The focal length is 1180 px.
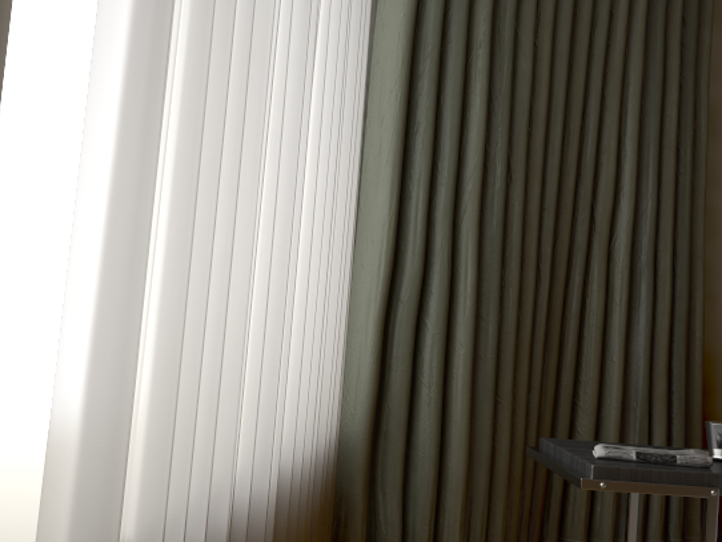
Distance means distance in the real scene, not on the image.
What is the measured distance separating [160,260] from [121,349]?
186 millimetres

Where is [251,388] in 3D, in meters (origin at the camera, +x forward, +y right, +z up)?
(1.87, -0.17, -0.18)

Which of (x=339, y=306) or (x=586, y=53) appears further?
(x=586, y=53)

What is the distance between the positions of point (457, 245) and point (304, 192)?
1082 mm

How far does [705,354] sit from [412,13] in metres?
1.87

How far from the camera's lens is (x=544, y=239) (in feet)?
11.8

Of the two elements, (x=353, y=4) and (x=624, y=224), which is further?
(x=624, y=224)

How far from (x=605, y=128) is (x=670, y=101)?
333 millimetres

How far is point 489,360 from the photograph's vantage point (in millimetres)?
3378

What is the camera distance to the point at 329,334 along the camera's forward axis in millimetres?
2745

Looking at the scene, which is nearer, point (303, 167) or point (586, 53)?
point (303, 167)

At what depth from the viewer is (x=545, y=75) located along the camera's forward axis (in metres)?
3.55

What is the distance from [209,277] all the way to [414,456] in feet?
6.33

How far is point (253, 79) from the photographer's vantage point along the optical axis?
167 cm

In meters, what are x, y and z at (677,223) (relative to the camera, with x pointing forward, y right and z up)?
(4.02, 1.09, 0.17)

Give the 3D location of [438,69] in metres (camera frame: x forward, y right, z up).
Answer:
(3.25, 0.22, 0.56)

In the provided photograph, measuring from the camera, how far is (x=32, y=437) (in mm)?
2411

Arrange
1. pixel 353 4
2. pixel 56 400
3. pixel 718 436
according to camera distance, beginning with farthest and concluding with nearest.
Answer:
pixel 353 4
pixel 718 436
pixel 56 400

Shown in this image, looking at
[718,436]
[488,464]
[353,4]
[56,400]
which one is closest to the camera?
[56,400]

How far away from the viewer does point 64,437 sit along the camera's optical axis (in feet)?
3.50

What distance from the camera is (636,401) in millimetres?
3880

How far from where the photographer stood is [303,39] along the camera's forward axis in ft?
6.56

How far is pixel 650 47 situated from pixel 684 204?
1.81 feet
